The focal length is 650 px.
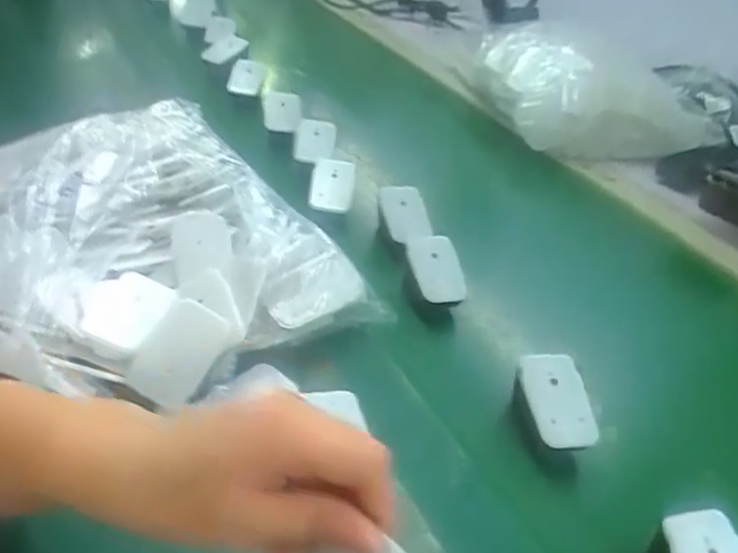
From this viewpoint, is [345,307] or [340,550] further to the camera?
[345,307]

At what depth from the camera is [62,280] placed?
417 mm

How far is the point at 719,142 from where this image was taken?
0.76 m

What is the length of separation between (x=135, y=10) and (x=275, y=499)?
2.876 feet

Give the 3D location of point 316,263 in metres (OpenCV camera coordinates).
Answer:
(-0.039, -0.010, 0.479)

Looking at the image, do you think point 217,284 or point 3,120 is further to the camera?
point 3,120

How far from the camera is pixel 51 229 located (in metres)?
0.44

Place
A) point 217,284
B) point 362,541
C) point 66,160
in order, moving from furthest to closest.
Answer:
point 66,160
point 217,284
point 362,541

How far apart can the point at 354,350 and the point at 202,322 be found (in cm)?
12.1

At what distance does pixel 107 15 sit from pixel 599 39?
691mm

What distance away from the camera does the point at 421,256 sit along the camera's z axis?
55.3cm

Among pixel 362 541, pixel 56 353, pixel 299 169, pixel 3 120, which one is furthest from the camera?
pixel 3 120

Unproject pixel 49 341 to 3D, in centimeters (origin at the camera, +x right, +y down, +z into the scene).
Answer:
(-20.5, 4.2, 40.7)

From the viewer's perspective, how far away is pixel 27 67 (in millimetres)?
942

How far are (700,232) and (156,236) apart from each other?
582 millimetres

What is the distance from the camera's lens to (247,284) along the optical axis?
0.45 meters

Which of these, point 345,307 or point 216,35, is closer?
point 345,307

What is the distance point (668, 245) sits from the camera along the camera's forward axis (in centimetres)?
72.9

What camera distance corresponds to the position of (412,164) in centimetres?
91.8

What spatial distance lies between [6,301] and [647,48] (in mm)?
714

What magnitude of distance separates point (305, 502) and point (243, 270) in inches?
9.43

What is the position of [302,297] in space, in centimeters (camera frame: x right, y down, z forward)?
(-4.8, 1.5, 46.5)

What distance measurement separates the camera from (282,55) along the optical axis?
88.0 cm
